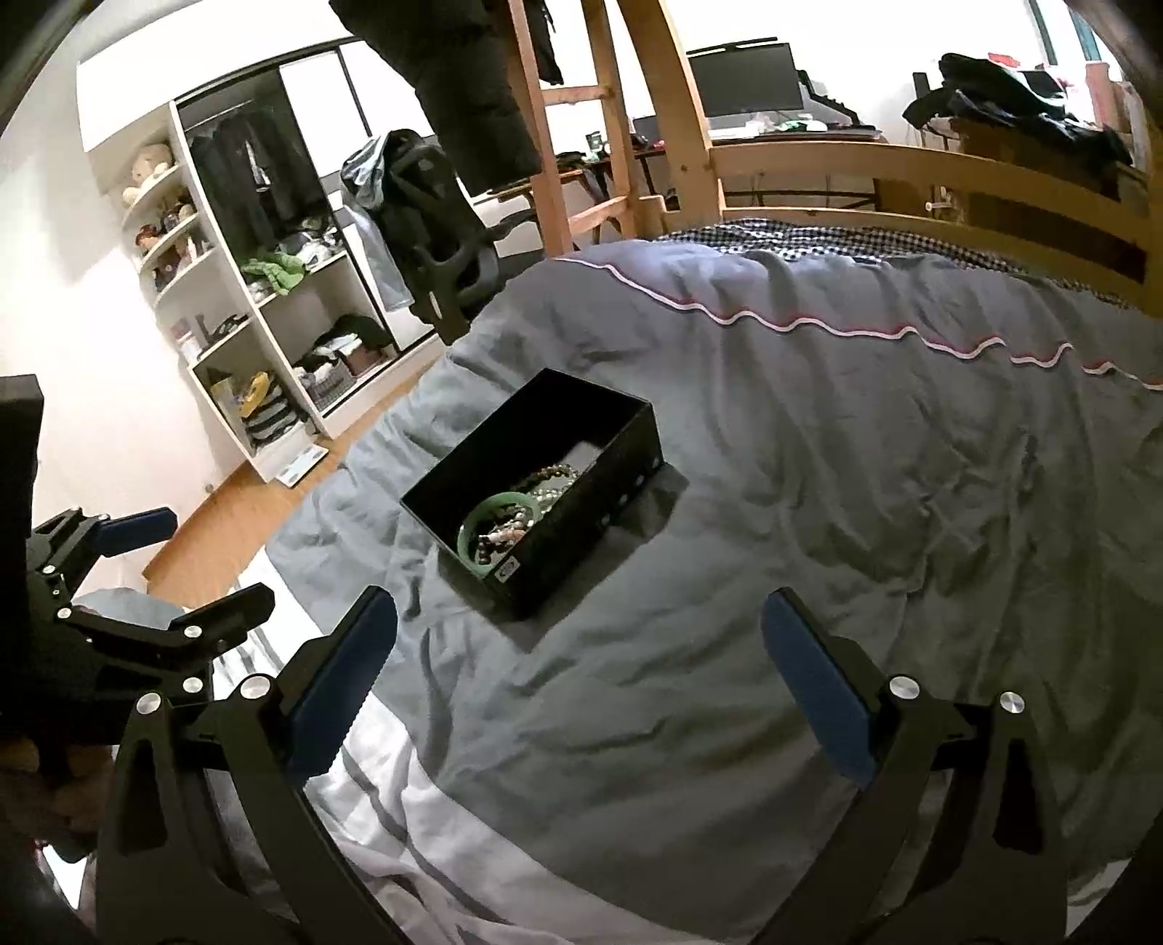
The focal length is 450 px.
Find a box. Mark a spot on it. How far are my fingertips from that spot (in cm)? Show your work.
Where the fingertips would meet: pixel (585, 594), depth ≈ 12.9 cm
Box: pixel (582, 531), depth ≈ 31.6 cm
Ahead = object depth − fingertip depth = 31.6 − 12.9 = 18.7 cm
Right of the fingertips ≈ -0.1 cm
Down from the fingertips ≈ 0.7 cm
Distance = √(ahead² + right² + down²) = √(18.7² + (-0.1)² + 0.7²) = 18.7 cm
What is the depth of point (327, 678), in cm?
7.3
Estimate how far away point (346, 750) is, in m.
0.214
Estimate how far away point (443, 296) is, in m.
1.439
